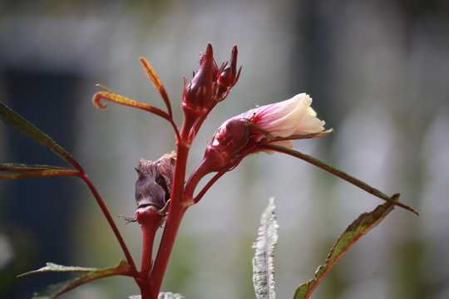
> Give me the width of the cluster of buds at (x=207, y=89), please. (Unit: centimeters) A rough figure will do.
2 cm.
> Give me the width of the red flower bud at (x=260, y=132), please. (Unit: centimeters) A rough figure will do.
2 cm.
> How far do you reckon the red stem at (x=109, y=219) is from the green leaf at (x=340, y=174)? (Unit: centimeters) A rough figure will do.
11 cm.
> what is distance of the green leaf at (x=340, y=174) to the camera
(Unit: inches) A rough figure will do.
15 in.
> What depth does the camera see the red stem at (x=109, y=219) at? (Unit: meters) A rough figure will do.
0.37 m.
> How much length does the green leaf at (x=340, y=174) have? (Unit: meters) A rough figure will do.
0.08 m.
